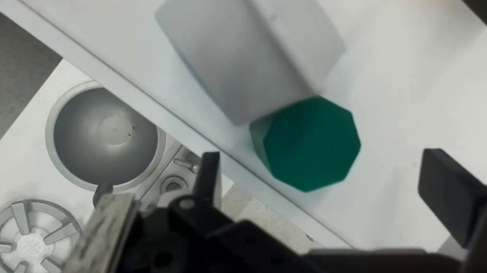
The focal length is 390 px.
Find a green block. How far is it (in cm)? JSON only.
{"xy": [304, 138], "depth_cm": 15.2}
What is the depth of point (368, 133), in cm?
19.8
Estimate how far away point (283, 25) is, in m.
0.084
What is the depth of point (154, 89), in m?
0.182
